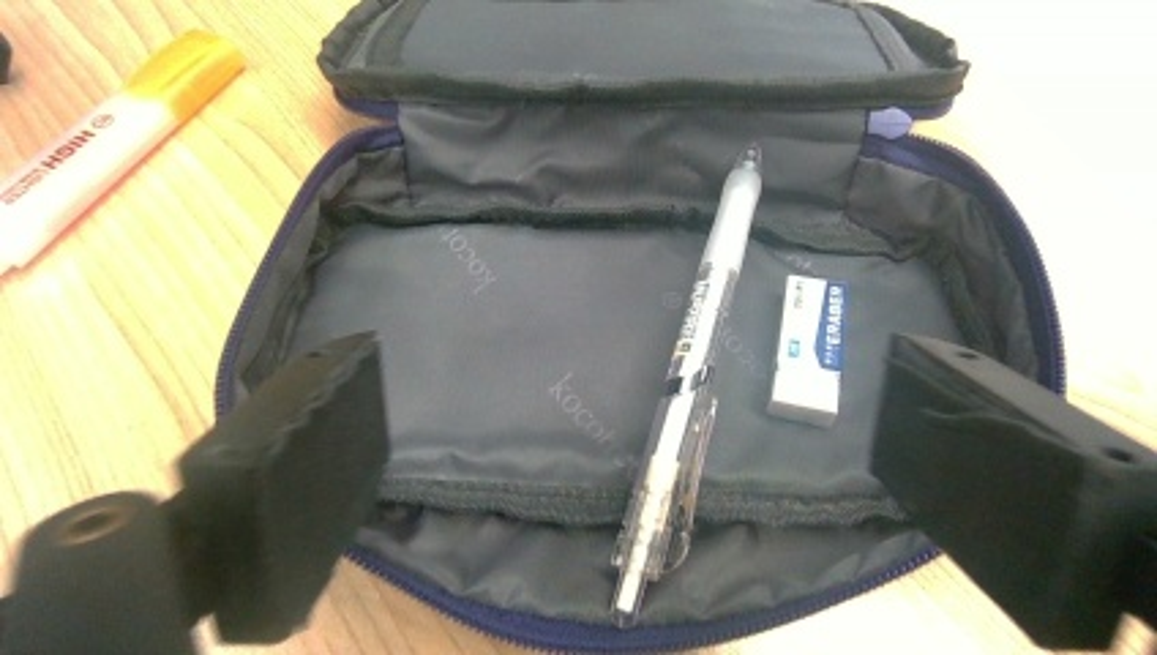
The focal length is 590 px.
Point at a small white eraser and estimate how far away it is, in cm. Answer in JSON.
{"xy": [809, 356], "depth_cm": 16.5}
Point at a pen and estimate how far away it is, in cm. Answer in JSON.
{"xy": [653, 544], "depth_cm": 13.8}
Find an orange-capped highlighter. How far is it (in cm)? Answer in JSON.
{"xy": [77, 167], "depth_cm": 20.4}
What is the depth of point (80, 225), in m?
0.210
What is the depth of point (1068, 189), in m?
0.217
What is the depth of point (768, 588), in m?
0.134
